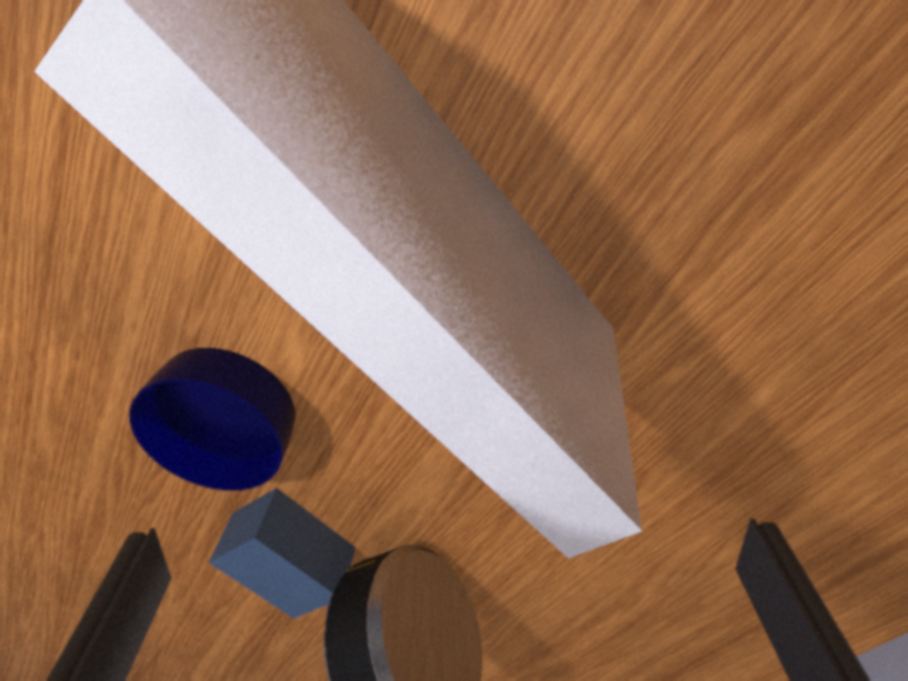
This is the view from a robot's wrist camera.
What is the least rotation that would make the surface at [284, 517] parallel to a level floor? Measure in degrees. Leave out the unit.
90
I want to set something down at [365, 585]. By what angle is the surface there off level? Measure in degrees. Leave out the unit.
86
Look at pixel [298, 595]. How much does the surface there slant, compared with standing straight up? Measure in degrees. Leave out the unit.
90
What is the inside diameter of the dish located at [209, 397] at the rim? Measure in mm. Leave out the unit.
63
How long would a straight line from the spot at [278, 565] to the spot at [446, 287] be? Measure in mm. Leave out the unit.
216
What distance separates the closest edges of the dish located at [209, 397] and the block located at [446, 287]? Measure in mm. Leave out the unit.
103
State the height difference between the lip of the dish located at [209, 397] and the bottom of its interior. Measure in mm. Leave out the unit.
17
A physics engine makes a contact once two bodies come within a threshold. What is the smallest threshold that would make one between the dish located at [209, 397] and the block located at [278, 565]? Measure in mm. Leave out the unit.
24
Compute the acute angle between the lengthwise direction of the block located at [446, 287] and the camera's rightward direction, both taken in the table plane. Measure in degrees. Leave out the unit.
50
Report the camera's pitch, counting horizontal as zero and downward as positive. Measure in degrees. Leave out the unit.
53
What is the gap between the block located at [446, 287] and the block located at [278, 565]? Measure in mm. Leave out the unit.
162
